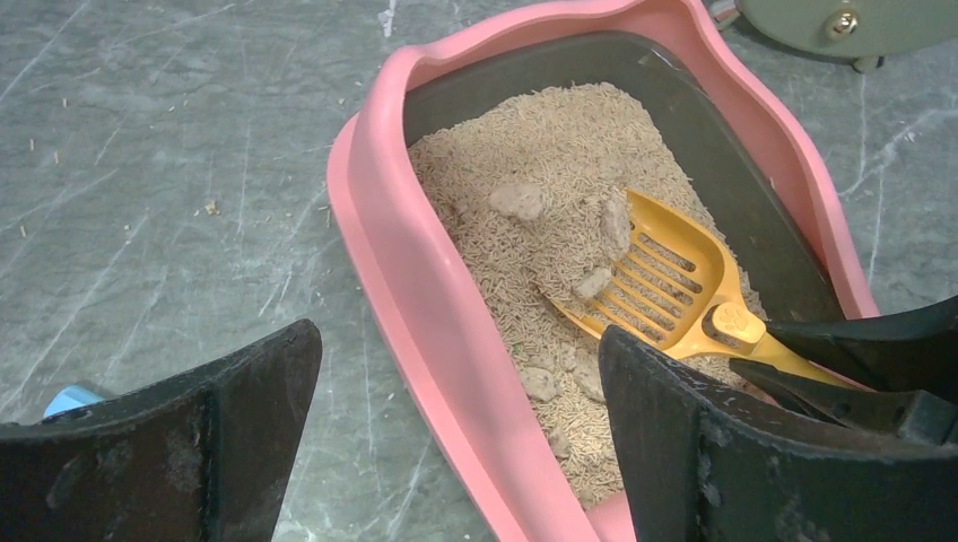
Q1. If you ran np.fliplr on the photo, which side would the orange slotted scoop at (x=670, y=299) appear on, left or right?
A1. left

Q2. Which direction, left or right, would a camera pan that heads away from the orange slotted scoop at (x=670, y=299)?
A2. left

